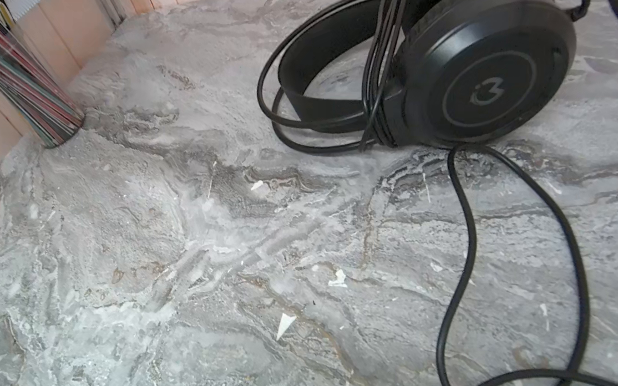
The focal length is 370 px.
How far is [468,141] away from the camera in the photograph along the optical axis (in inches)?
12.35

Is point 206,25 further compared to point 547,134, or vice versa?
point 206,25

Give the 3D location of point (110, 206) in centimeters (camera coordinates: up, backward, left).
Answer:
(-1.3, -37.9, 22.3)

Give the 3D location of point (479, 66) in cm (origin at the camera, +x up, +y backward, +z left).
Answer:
(7.2, -27.4, -9.8)

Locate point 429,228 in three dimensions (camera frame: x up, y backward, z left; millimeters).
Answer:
(-24, -293, -77)

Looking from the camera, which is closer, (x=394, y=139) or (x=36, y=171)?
(x=394, y=139)

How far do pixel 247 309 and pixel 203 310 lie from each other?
37mm

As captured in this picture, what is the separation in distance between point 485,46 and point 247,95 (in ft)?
0.82

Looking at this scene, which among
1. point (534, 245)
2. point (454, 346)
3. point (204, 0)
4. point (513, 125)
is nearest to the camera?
point (454, 346)

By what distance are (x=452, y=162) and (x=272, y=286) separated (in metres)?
0.16

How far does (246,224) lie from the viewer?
32.5 centimetres

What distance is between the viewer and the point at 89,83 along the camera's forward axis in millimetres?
585

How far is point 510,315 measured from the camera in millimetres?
250

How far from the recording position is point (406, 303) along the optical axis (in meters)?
0.26

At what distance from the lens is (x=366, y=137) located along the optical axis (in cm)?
31.3

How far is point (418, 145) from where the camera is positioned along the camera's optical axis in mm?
328

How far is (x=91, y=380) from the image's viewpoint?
0.840 ft

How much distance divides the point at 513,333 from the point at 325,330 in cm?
10.0

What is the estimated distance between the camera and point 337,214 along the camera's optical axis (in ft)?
1.03

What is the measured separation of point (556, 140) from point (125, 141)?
0.42 meters

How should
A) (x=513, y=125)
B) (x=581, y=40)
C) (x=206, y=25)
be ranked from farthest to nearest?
1. (x=206, y=25)
2. (x=581, y=40)
3. (x=513, y=125)

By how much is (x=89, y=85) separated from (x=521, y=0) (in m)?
0.59
